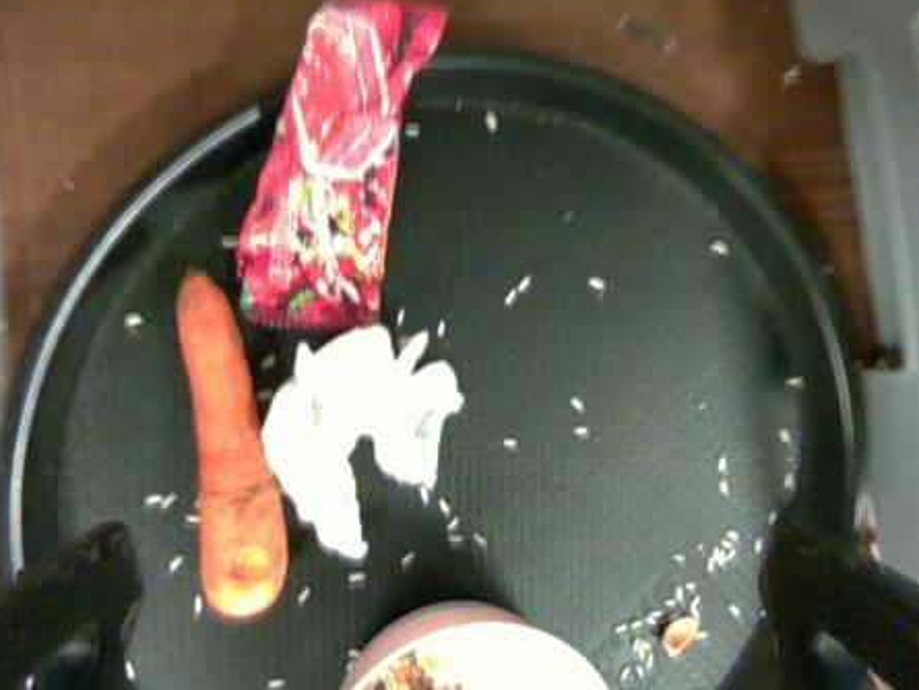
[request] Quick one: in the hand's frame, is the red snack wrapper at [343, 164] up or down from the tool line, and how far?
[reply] A correction of 1.2cm up.
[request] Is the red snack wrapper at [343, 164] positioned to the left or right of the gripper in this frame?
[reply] Left for the red snack wrapper at [343, 164].
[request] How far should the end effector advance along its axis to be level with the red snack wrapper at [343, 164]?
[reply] 18.9cm or so.
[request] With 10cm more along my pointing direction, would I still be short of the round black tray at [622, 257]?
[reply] yep
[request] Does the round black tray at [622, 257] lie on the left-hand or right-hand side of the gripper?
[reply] right
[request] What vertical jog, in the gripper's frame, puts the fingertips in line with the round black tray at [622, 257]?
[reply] Move the gripper 3.5cm down.
